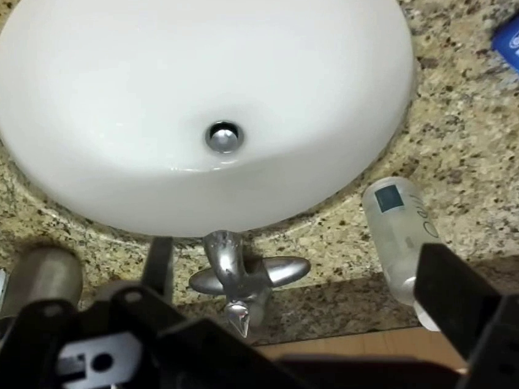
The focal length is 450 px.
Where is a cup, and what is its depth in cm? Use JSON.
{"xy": [48, 271], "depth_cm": 52.9}
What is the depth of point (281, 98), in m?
0.42
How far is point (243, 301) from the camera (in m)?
0.54
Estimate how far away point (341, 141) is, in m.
0.46
